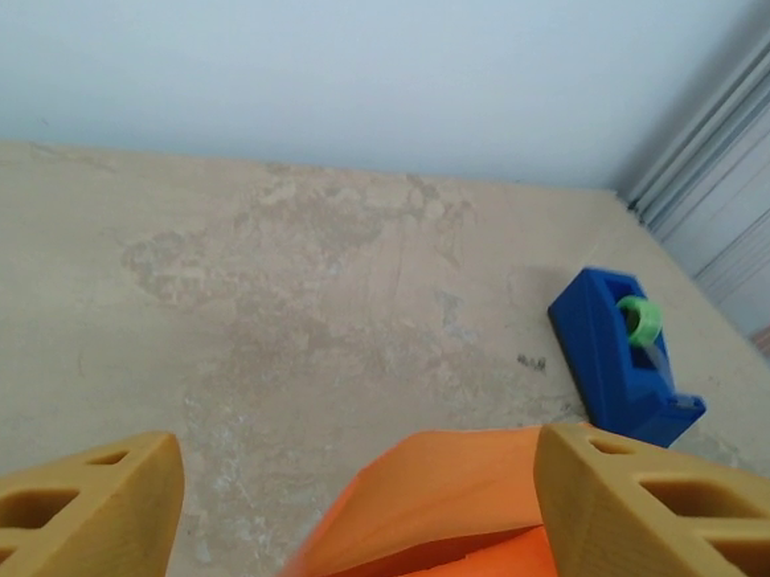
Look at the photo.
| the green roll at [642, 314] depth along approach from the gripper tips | 30.2 centimeters |
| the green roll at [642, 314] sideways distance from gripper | right by 24.4 centimeters |
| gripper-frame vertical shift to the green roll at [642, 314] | down by 15.8 centimeters |
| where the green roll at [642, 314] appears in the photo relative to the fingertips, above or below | above |
